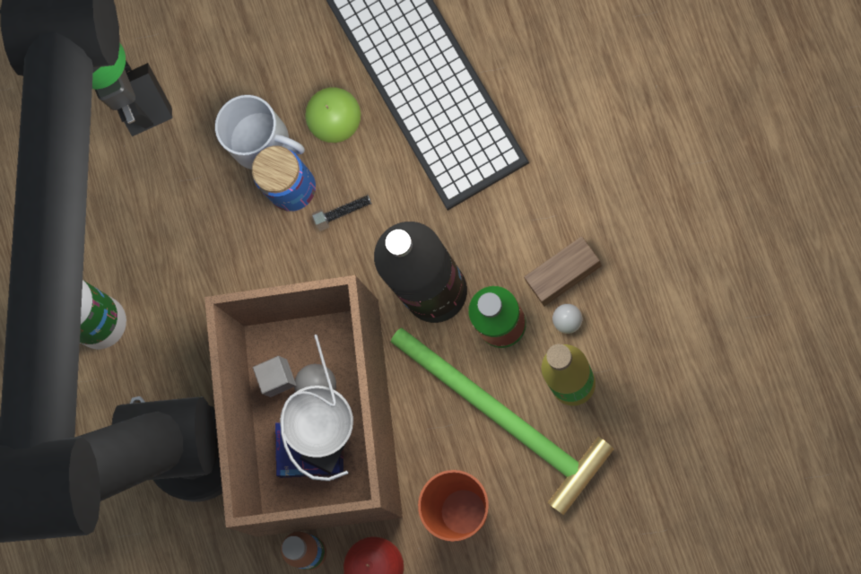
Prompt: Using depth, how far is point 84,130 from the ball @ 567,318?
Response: ~73 cm

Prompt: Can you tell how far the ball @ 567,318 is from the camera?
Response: ~259 cm

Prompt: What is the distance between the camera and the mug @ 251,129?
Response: ~274 cm

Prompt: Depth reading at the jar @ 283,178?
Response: ~261 cm

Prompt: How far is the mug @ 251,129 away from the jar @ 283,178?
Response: ~17 cm

